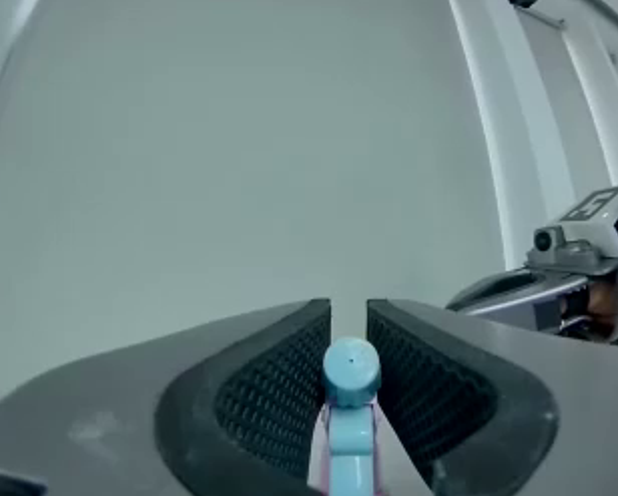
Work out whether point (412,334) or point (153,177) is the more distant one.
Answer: point (153,177)
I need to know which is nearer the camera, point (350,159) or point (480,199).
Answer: point (350,159)
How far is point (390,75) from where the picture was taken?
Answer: 31.5 in
